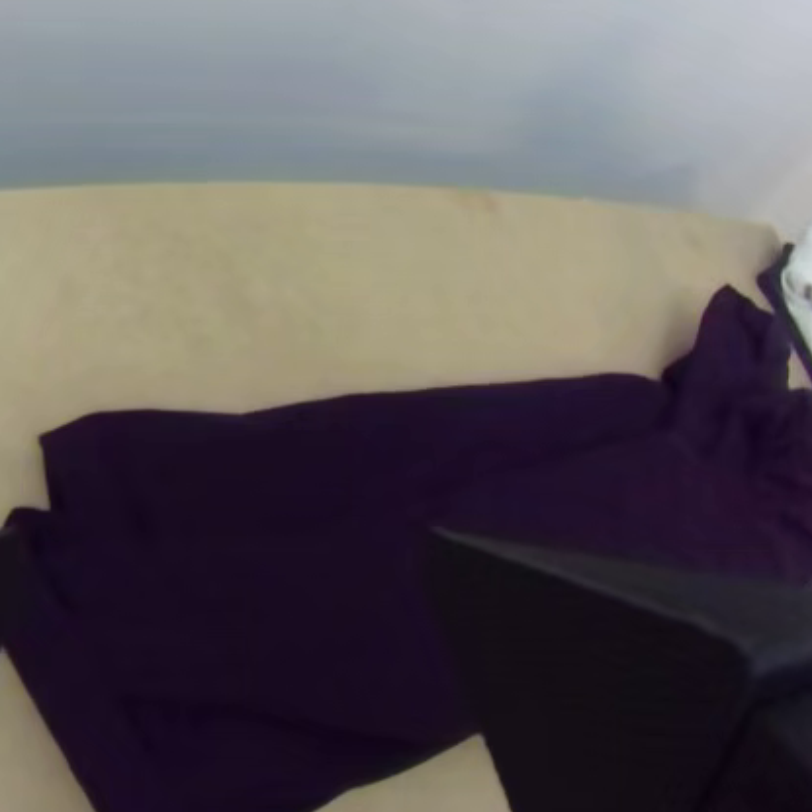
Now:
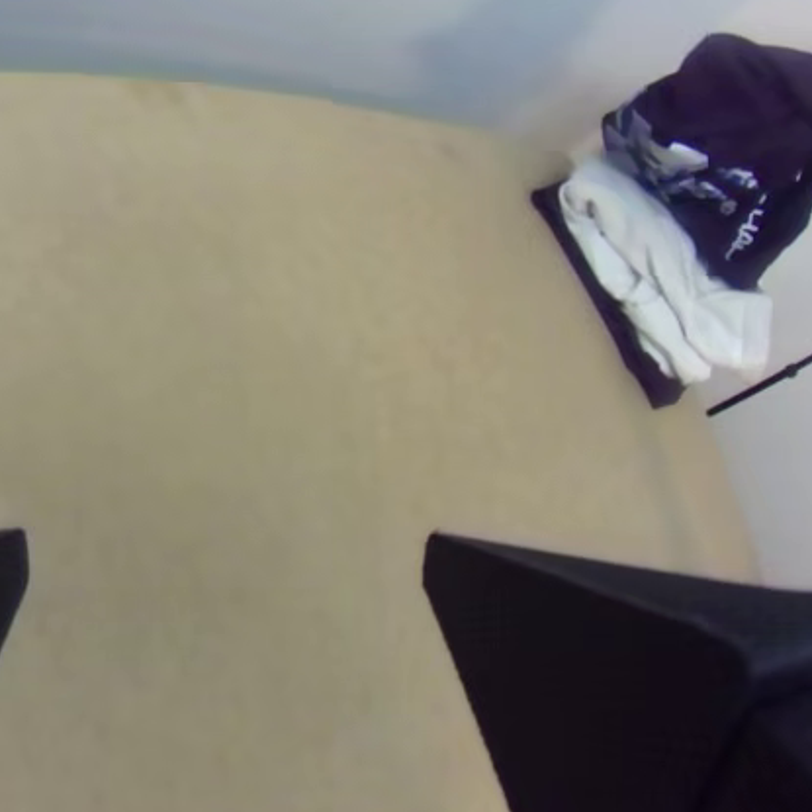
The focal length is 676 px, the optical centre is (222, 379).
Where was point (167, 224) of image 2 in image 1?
[513, 346]
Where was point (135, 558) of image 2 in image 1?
hidden
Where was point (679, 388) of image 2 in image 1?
out of view
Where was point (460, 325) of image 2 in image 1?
hidden
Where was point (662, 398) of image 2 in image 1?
out of view
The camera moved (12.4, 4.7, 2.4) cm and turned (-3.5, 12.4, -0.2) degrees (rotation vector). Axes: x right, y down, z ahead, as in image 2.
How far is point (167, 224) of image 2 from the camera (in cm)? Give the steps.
In image 1: (513, 346)
Lens distortion: too large to triangulate
Estimated depth ≈ 38.9 cm
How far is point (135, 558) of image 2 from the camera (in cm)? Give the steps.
In image 1: hidden, so can't triangulate
Estimated depth ≈ 29.4 cm
